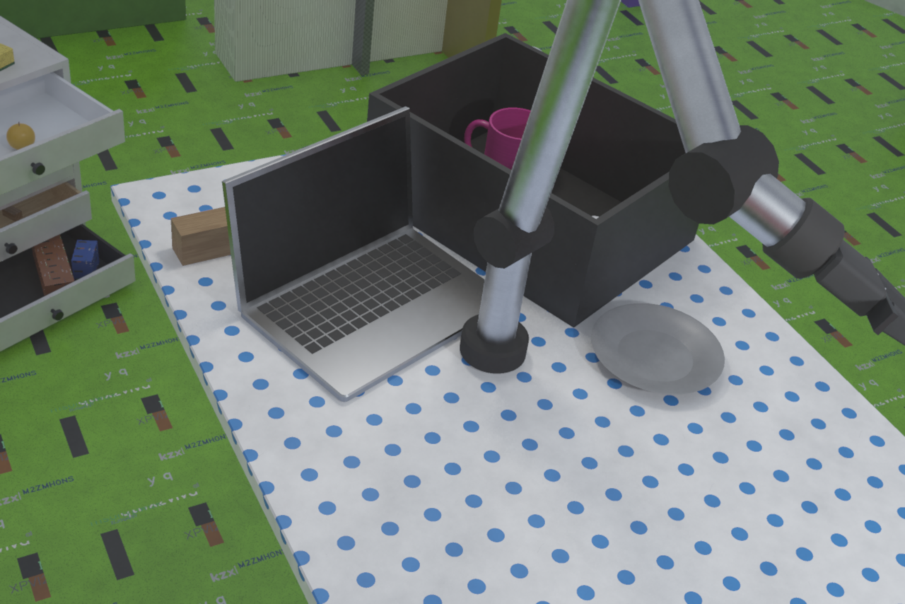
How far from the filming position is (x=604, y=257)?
1549 millimetres

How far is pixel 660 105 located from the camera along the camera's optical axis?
398.9 cm

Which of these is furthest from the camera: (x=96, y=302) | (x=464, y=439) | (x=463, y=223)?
(x=96, y=302)

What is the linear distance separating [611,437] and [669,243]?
0.381 m

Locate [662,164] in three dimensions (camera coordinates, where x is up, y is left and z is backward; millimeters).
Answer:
(201, -307, -1741)

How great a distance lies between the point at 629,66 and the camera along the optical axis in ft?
13.689

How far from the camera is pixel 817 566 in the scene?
132.1 cm

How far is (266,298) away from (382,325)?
0.156m

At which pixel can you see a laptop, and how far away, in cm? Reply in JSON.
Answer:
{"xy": [344, 259], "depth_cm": 162.3}

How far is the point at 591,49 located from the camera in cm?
120.1

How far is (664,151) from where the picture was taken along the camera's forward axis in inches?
68.08

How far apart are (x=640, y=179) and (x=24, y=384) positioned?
5.196 feet

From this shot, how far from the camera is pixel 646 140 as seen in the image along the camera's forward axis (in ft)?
5.715

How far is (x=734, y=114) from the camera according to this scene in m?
1.024

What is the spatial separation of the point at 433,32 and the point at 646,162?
7.900 ft

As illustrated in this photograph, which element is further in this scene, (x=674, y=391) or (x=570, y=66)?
(x=674, y=391)

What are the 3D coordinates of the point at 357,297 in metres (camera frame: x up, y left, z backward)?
(0.006, 0.125, -1.567)

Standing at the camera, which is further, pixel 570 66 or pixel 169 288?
pixel 169 288
